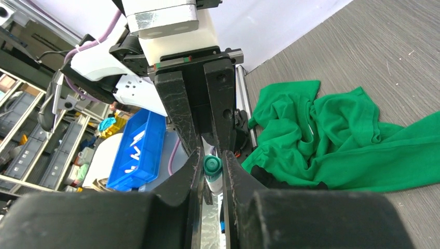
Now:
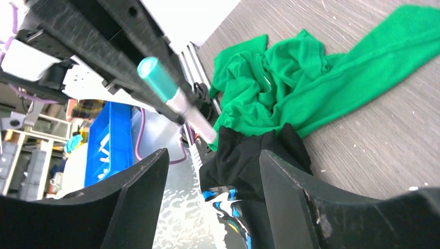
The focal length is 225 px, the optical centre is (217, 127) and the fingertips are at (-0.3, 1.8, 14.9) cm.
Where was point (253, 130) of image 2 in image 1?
[286, 176]
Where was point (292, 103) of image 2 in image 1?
[332, 162]
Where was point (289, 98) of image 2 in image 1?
[330, 157]
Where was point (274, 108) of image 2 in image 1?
[312, 161]
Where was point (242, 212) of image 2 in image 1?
out of view
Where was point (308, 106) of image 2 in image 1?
[349, 171]
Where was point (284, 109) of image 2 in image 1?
[323, 165]
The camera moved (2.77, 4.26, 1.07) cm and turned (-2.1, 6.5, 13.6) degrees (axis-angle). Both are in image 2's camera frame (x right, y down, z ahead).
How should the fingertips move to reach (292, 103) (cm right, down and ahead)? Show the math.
In image 1: (332, 162)
Lens distortion: small
Corrected for the turn = (332, 162) rotated by (2.1, -6.5, -13.6) degrees = (305, 129)
Shift in y = 129 − 103 = 26 px
Pixels from centre = 129 − 127 = 2 px
Depth = (focal length × move down − pixels from centre × move ahead) / shift = (225 × 4.26 − 2 × 1.07) / 26 = (958.5 − 2.14) / 26 = 956.36 / 26 = 36.8 cm
Right of the camera = (x − centre x) × depth / focal length = (292 − 217) × 36.8 / 225 = 12.3 cm
Down from the camera = (y − centre y) × depth / focal length = (103 − 127) × 36.8 / 225 = -3.9 cm
From the fingertips = (right, down, depth) − fingertips = (12.3, -3.9, 36.8) − (-0.3, 1.8, 14.9) = (12.6, -5.7, 21.9) cm
Between the fingers? no
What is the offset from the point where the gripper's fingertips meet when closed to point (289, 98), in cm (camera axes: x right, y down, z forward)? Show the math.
In image 1: (330, 157)
Lens distortion: small
Corrected for the turn = (330, 157) rotated by (2.1, -6.5, -13.6) degrees = (302, 124)
Shift in y = 124 − 98 = 26 px
Pixels from centre = 124 − 127 = -3 px
Depth = (focal length × move down − pixels from centre × move ahead) / shift = (225 × 4.26 − (-3) × 1.07) / 26 = (958.5 − (-3.21)) / 26 = 961.71 / 26 = 37.0 cm
Right of the camera = (x − centre x) × depth / focal length = (289 − 217) × 37.0 / 225 = 11.8 cm
Down from the camera = (y − centre y) × depth / focal length = (98 − 127) × 37.0 / 225 = -4.8 cm
From the fingertips = (right, down, depth) − fingertips = (11.8, -4.8, 37.0) − (-0.3, 1.8, 14.9) = (12.1, -6.6, 22.1) cm
Between the fingers? no
